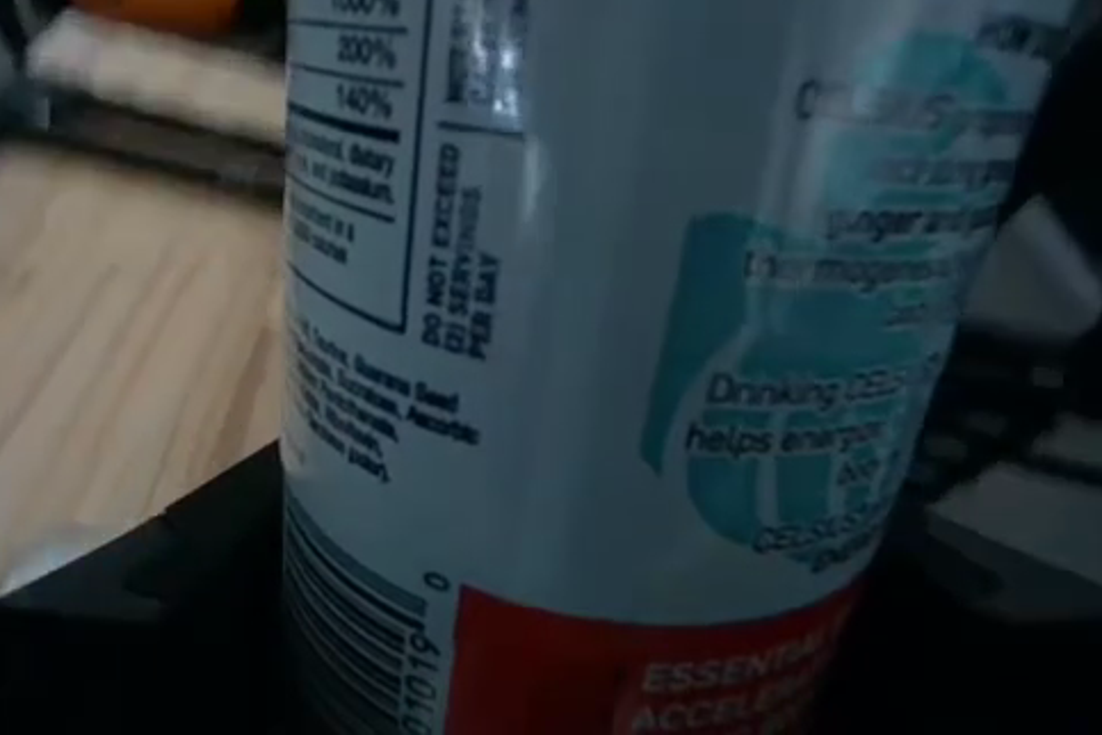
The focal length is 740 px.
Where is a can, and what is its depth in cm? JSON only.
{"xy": [660, 122], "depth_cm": 5.0}
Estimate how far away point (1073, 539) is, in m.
1.668
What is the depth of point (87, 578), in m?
0.061
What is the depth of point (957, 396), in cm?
65.5
